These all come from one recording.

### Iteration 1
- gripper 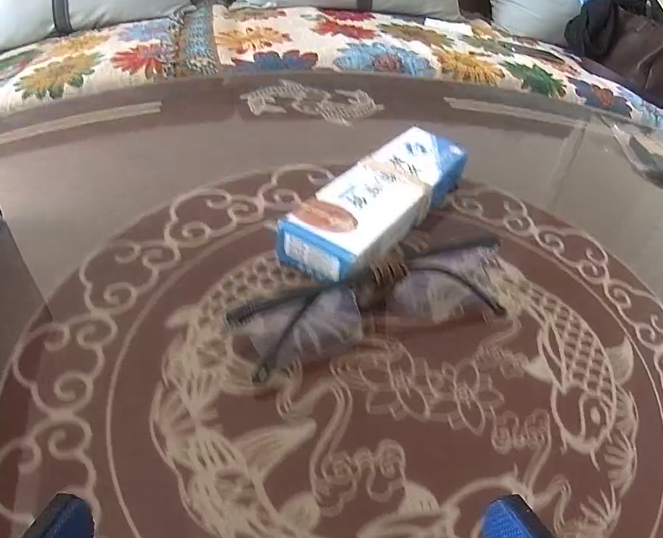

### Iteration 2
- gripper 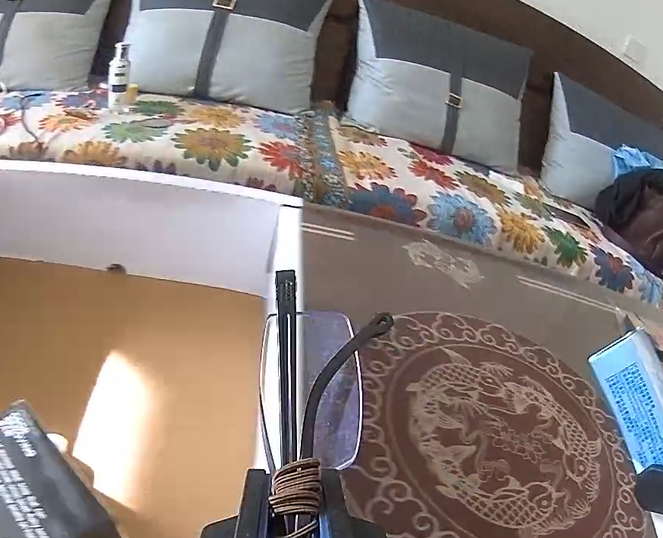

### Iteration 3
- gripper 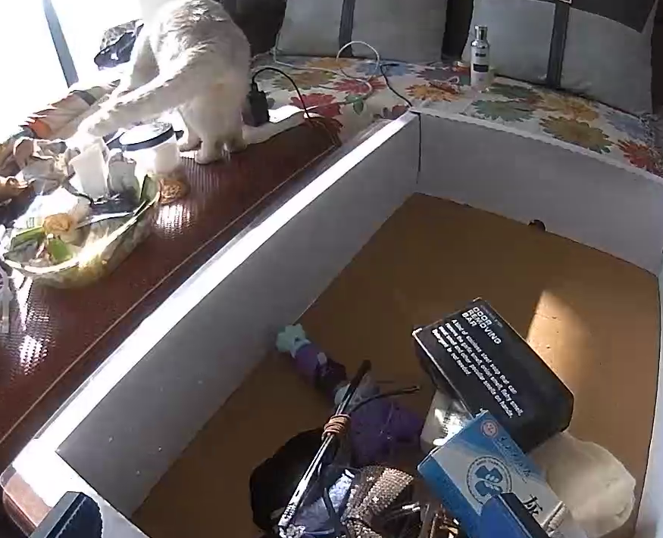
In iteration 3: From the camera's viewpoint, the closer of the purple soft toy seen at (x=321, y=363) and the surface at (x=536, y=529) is the surface at (x=536, y=529).
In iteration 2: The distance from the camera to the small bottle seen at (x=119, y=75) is 93.5 cm.
